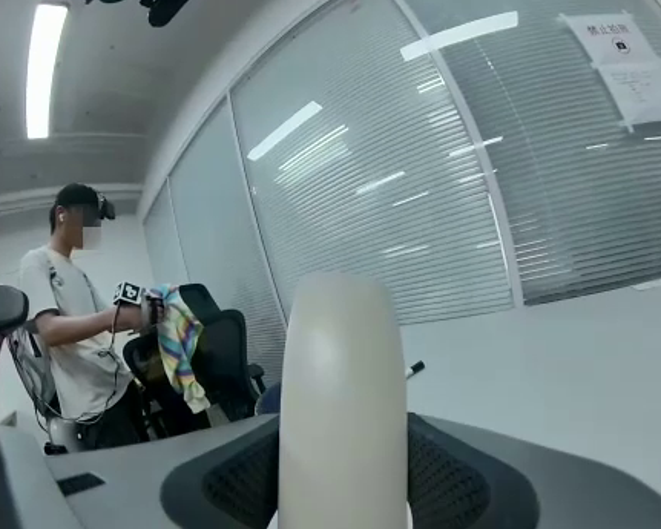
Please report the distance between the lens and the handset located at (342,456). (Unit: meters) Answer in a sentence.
The picture puts the handset located at (342,456) at a depth of 0.060 metres.
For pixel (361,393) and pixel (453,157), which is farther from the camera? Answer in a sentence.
Of the pair pixel (361,393) and pixel (453,157), the one farther out is pixel (453,157).
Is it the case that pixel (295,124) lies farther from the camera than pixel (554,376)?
Yes.
